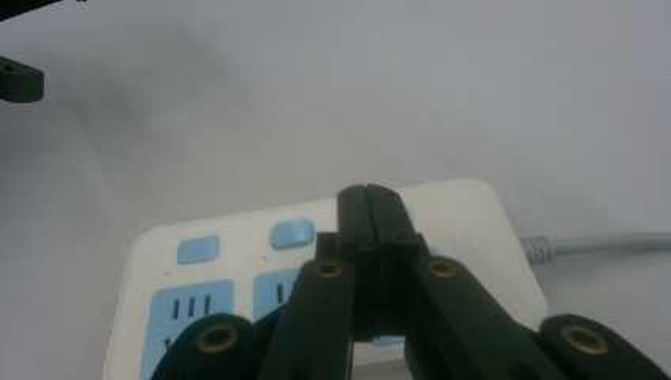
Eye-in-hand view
Distance between the surface at x=532, y=113 and the surface at x=228, y=274 please
I need it in centimetres. Just the number.
20.0
Distance of the surface at x=625, y=192 relative to the surface at x=398, y=97? I need it in centimetres. Just the number.
13.7
Does the surface at x=43, y=167 sit beyond the 10 cm mark from the camera? Reply YES or NO.
YES.
How much distance separates the camera from the surface at x=149, y=225? I need it in centimetres. Just the number.
19.4
Give me the range from the camera to the surface at x=532, y=113. I need it in centimetres. Just the number.
21.3
